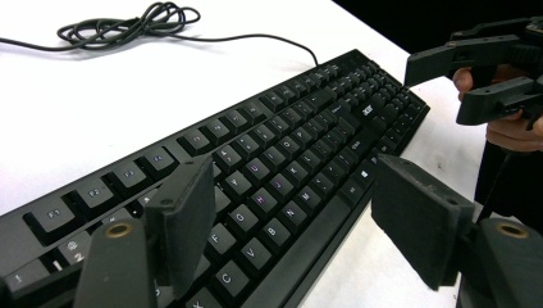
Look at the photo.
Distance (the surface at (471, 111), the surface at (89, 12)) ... 13.1 inches
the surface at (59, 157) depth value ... 6.7 inches
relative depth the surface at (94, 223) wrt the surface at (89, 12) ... -5.1 inches
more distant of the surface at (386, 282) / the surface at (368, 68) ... the surface at (368, 68)
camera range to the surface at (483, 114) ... 6.8 inches
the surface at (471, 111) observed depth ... 6.8 inches
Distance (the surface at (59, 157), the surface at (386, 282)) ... 9.0 inches
